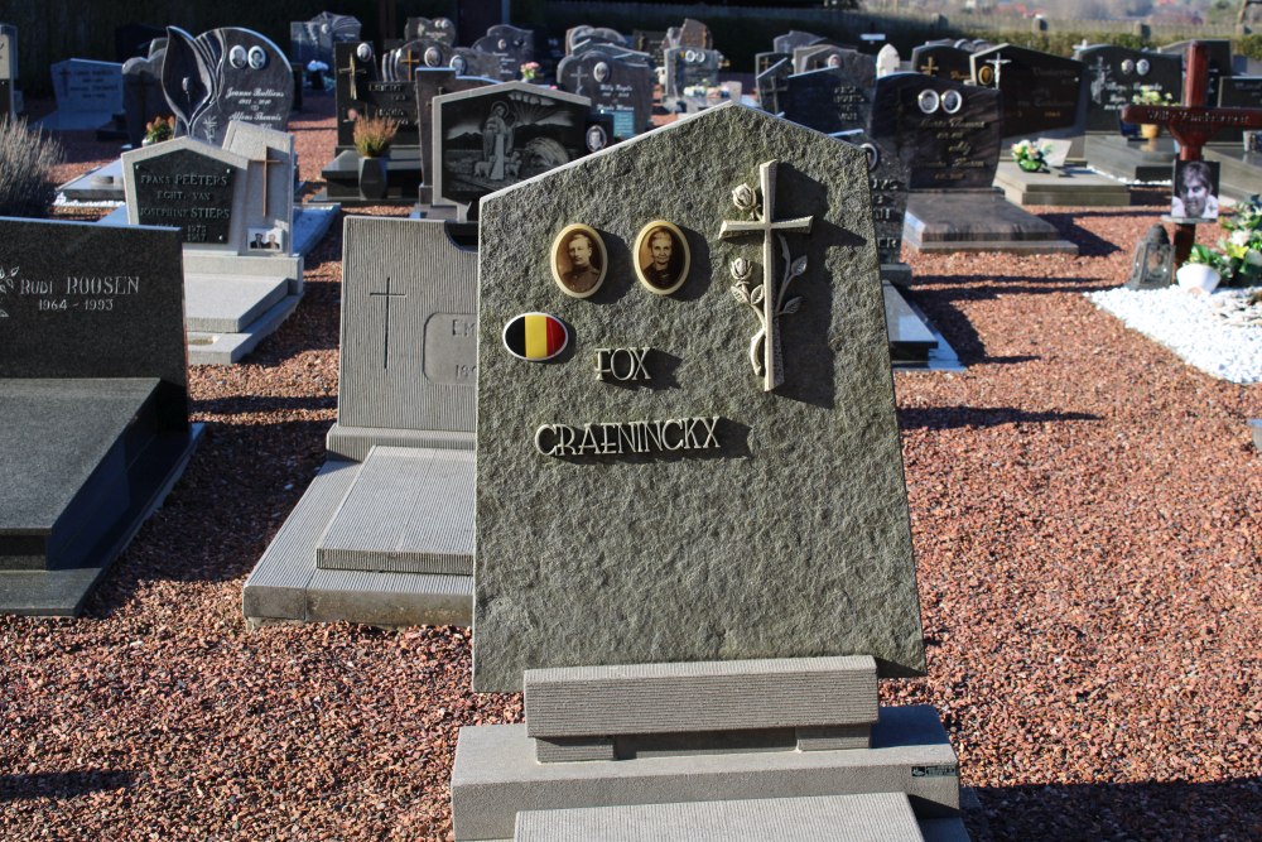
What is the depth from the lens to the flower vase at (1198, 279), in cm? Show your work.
Edges: (1176, 275), (1220, 280)
Actual size parallel to the image plane: about 34.9 cm
Size in pixels = sqrt((1220 - 1176)^2 + (280 - 275)^2) = 44 px
Focal length: about 1360 px
Distance from the camera = focal length * actual size / size in pixels = 1360 * 34.9 / 44 = 1078.7 cm
